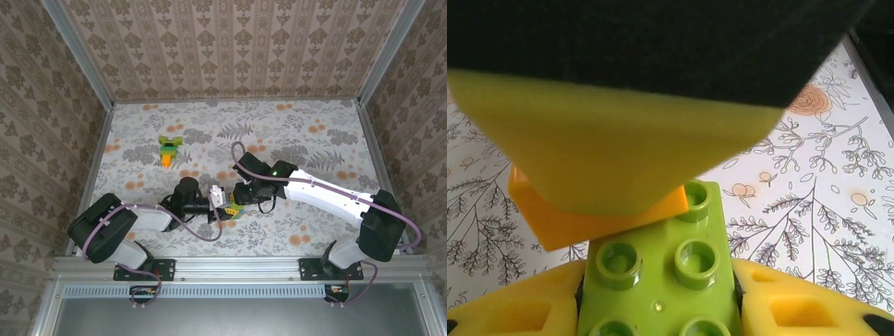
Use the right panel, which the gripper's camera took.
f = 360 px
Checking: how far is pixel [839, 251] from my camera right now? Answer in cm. Pixel [839, 251] sits about 19.7 cm away.
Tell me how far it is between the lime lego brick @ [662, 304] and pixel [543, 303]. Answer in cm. The distance is about 2.3 cm.
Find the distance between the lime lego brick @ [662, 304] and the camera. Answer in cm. It's about 7.2 cm away.
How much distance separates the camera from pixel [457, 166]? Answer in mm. The camera is 241 mm from pixel [457, 166].
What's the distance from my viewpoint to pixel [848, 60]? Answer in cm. About 31.9 cm.
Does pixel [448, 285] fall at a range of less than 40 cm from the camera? Yes
